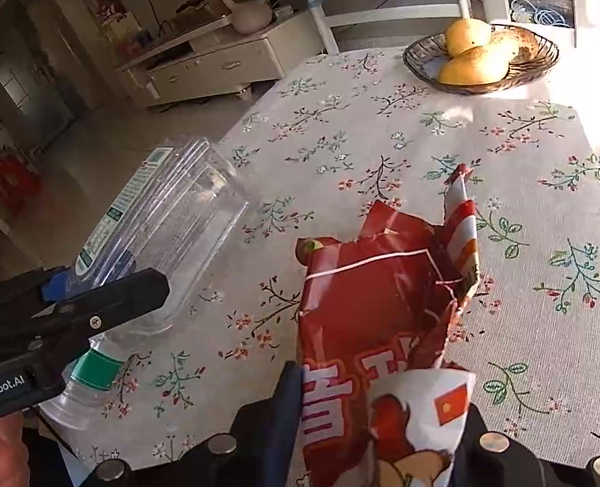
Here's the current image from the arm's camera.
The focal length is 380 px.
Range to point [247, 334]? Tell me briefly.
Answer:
Roughly 20.7 centimeters from the viewpoint.
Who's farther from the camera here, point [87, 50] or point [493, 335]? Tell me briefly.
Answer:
Point [87, 50] is farther.
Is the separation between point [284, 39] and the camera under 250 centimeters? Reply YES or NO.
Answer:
YES
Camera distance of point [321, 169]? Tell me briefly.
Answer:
I'd say 28.1 centimeters.
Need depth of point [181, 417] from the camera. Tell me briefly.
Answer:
That's 18.5 centimeters.
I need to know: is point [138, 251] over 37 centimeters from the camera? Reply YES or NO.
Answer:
NO
